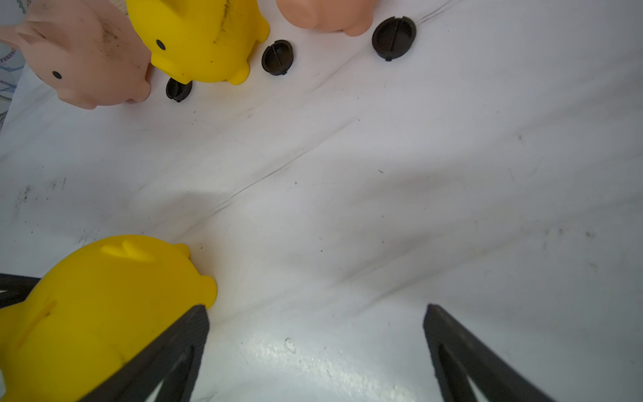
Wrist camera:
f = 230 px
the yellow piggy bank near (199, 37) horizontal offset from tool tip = 93 mm left
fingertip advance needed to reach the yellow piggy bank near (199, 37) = 149 mm
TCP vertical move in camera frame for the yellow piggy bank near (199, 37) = Up
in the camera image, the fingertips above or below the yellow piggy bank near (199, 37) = Below
